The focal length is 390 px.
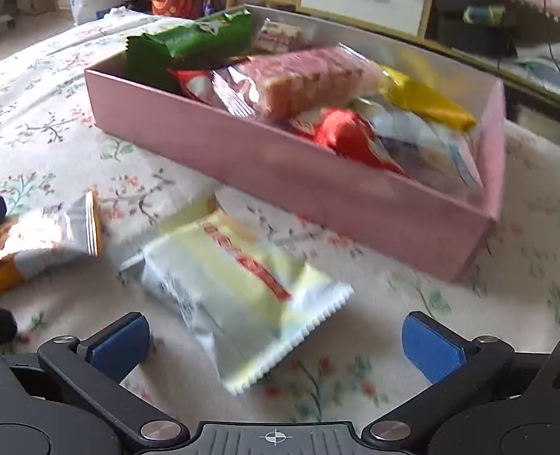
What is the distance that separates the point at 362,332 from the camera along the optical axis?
0.508 ft

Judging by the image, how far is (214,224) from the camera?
0.174 m

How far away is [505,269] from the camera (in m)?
0.184

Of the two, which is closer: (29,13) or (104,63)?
(104,63)

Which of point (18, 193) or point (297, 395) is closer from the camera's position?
point (297, 395)

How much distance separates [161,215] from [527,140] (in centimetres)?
30.4

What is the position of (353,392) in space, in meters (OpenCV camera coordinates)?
(0.028, 0.062, 0.136)

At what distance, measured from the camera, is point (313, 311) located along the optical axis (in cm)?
14.6

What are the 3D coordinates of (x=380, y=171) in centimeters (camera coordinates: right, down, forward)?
(4.2, -2.3, 15.9)

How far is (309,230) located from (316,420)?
95 millimetres

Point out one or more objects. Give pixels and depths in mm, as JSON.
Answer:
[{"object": "biscuit packet", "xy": [34, 245], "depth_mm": 150}, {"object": "yellow packet", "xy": [238, 289], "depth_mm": 146}]

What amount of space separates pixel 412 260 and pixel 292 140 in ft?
0.262

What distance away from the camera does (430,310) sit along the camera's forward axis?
0.540 ft

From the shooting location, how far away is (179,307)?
157 mm

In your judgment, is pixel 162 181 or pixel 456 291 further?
pixel 162 181

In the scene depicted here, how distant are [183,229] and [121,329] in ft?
0.226

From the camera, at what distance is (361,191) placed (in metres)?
0.170

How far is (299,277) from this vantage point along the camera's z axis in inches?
6.13
